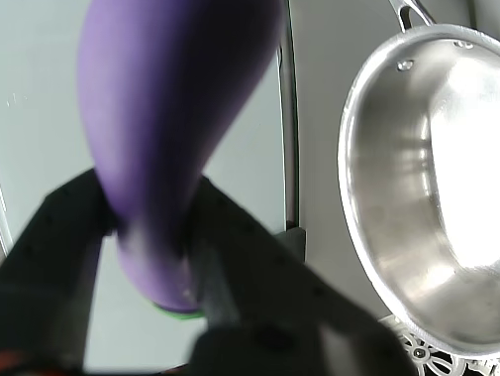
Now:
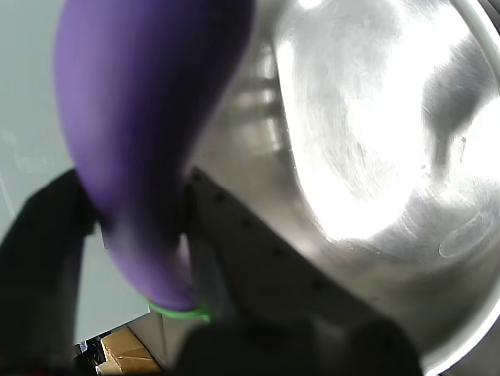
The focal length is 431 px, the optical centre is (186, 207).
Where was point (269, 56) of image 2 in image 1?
[425, 122]
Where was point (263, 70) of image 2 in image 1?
[420, 133]
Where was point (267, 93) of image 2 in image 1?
[423, 151]
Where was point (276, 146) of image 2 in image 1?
[427, 192]
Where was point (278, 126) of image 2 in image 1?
[429, 176]
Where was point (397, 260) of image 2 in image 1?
out of view
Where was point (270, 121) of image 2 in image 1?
[424, 173]
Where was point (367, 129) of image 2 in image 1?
[491, 181]
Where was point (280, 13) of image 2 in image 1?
[435, 90]
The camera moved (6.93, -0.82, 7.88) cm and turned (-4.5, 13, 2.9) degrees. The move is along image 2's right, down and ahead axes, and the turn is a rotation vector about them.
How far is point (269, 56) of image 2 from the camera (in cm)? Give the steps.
Match in image 1: (425, 122)
Lens distortion: too large to triangulate
Depth ≈ 25.3 cm
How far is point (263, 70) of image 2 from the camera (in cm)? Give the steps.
Match in image 1: (420, 133)
Lens distortion: too large to triangulate
Depth ≈ 25.8 cm
